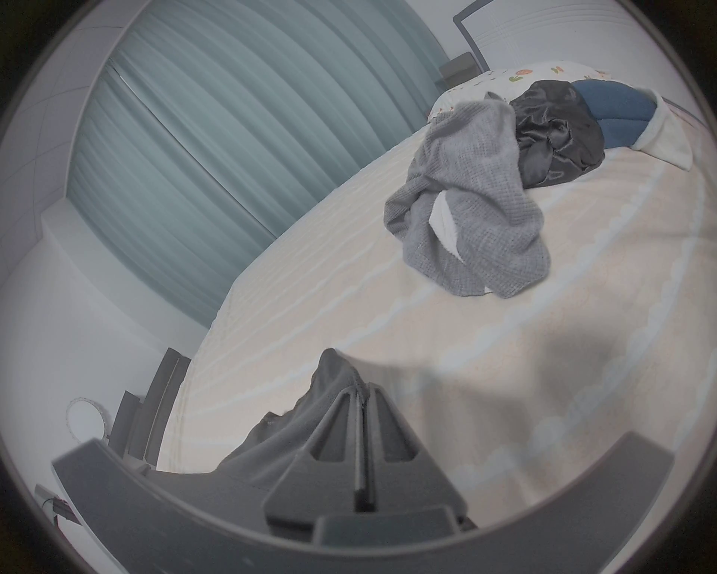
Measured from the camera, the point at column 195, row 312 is 181 centimeters away.
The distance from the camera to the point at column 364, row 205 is 46 centimeters.
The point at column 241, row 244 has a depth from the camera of 138 centimeters.
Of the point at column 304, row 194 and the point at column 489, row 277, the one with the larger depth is the point at column 304, row 194.
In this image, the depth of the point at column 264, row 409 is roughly 22 centimeters.
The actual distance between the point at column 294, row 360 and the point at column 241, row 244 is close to 148 centimeters.
